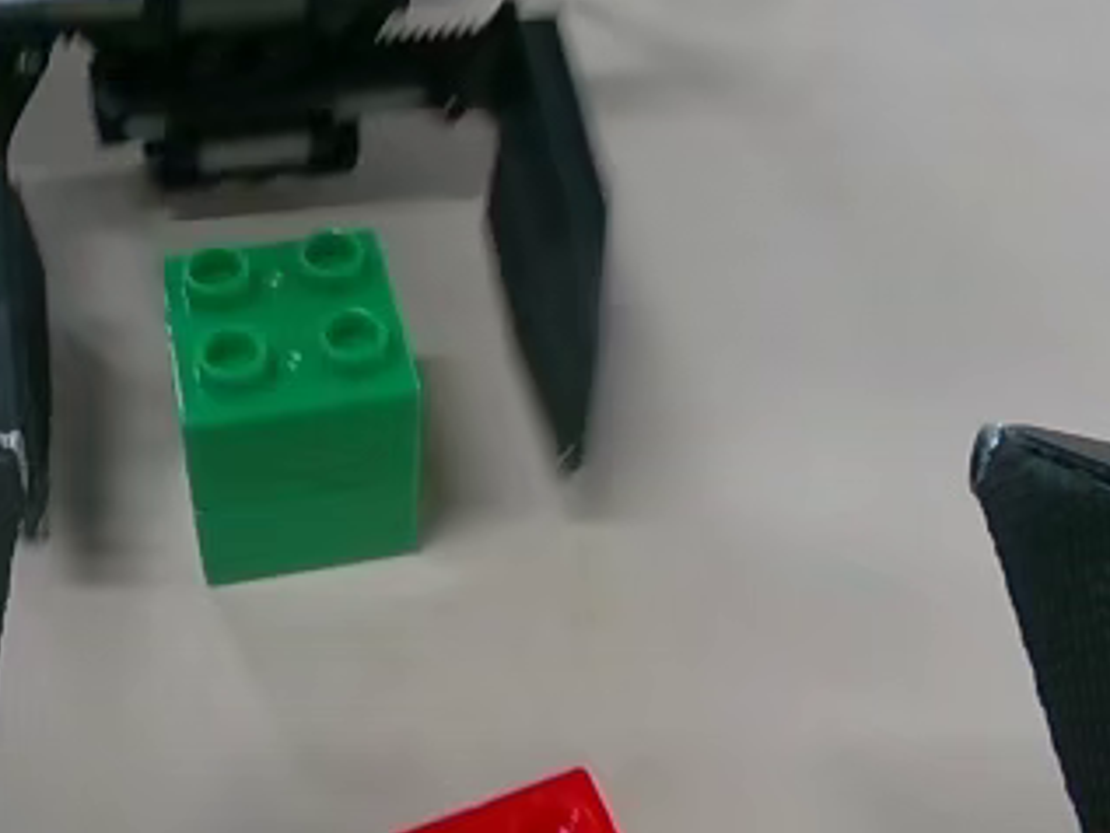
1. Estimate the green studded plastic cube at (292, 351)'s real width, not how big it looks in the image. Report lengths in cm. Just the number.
3.0
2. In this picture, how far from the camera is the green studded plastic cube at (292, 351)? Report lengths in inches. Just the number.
7.1
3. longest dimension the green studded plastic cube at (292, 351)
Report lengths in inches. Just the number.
1.8
